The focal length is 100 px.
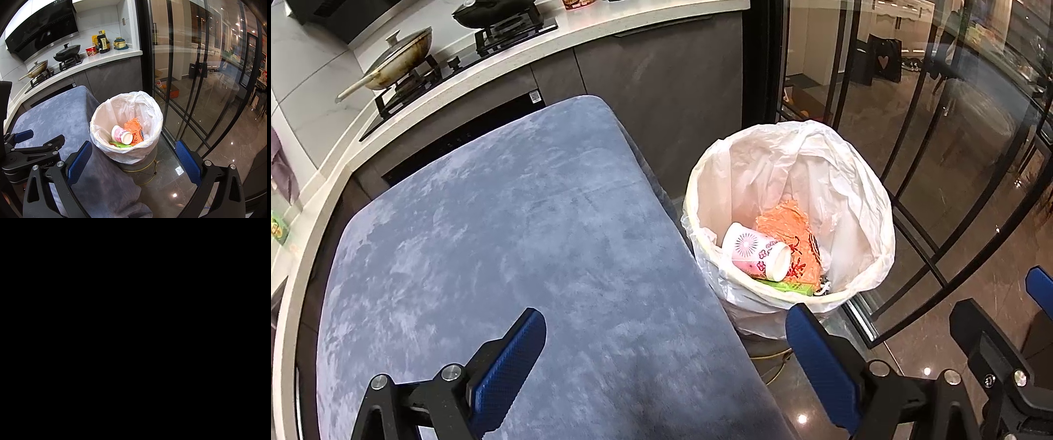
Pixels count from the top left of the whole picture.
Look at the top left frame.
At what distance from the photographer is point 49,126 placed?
0.332 m

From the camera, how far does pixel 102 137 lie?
343mm

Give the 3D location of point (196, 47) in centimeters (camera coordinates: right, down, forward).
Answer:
(31.3, -32.5, 37.3)

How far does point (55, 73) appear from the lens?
73.9 centimetres

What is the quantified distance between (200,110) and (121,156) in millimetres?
502

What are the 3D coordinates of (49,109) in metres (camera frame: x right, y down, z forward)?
(-0.459, -0.021, 0.429)

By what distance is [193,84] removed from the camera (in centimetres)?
50.4

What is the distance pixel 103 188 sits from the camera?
19.3 centimetres

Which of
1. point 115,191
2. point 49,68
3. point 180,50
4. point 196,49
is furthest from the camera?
point 49,68

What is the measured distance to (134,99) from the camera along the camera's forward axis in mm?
417

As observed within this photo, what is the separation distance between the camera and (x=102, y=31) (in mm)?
840

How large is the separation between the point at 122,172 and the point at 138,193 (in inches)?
5.98

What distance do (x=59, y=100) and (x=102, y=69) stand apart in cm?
46.8

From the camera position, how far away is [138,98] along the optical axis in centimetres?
41.4

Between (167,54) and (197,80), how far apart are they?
295mm

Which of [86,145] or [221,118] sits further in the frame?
[221,118]

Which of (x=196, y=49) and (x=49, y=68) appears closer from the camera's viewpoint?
(x=196, y=49)
